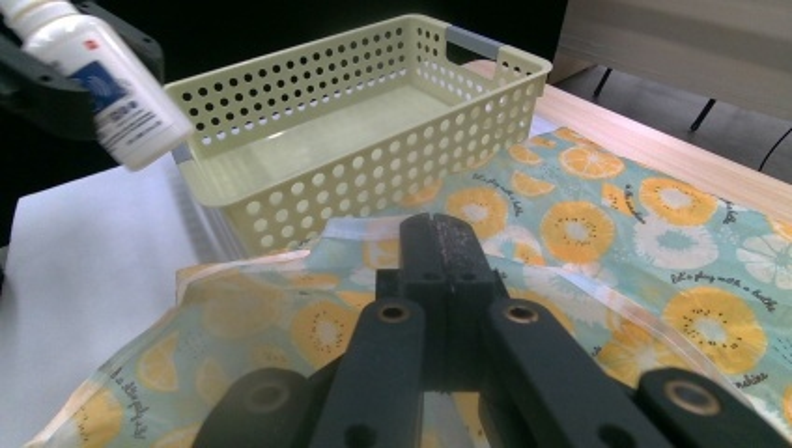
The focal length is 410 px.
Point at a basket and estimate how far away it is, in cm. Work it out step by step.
Location: (374, 176)
Opposite edges: (186, 178), (548, 72)
Apparent size = √((548 - 186)² + (178 - 72)²) = 377 px
Real size ≈ 28.7 cm
Depth = focal length × real size / apparent size = 410 × 28.7 / 377 = 31.2 cm
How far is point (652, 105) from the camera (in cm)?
172.5
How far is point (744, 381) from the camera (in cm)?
21.2
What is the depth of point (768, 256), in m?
0.25
